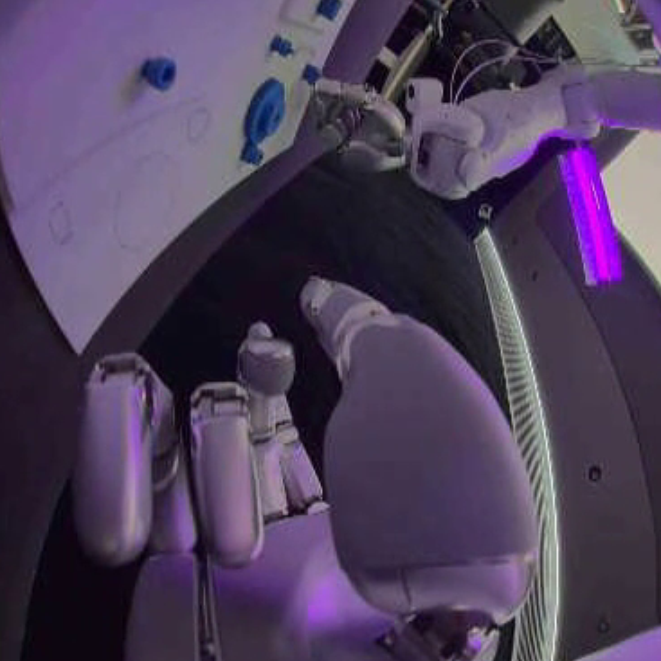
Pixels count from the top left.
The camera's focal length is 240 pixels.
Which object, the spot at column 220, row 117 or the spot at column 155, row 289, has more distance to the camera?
the spot at column 155, row 289
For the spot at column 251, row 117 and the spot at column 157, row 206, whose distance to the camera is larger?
the spot at column 251, row 117
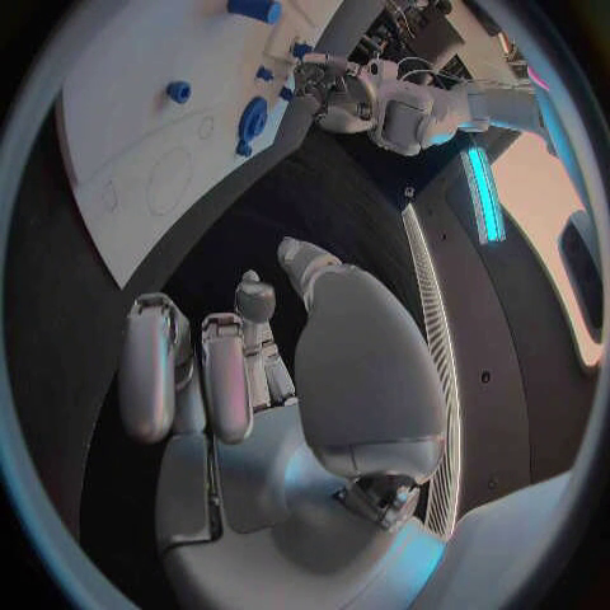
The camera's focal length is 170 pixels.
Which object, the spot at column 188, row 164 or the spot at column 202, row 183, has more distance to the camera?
the spot at column 202, row 183
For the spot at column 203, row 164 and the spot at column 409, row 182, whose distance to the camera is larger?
the spot at column 409, row 182
